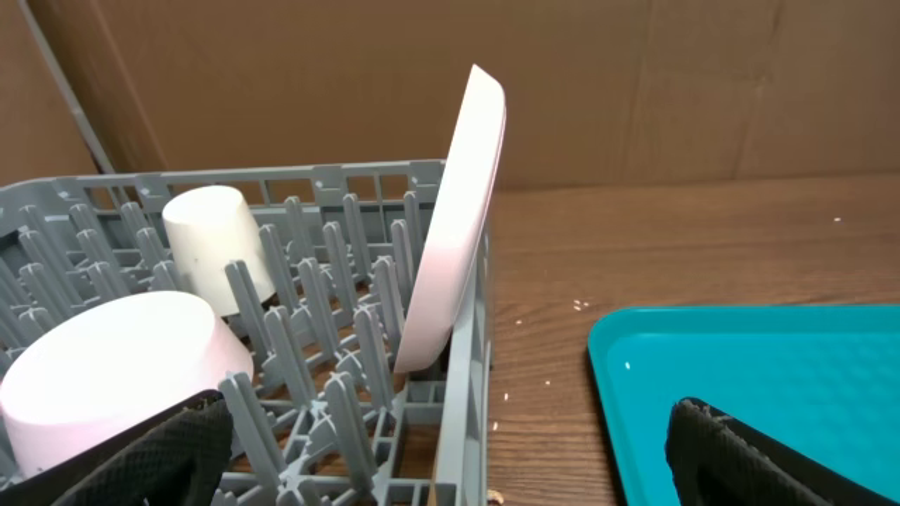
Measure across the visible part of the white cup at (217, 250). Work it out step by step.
Actual span ≈ 10.3 cm
Edges: (200, 189), (236, 313)
Span in the image = √((236 - 200)² + (313 - 189)²) = 129 px
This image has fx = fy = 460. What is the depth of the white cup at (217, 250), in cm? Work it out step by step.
Distance from the camera = focal length · actual span / span in the image = 460 · 10.3 / 129 = 36.7 cm
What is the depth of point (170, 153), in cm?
61.9
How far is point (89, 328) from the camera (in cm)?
25.1
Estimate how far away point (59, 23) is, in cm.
53.7
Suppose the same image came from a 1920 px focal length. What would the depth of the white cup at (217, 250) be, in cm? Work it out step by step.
Distance from the camera = focal length · actual span / span in the image = 1920 · 10.3 / 129 = 153.3 cm
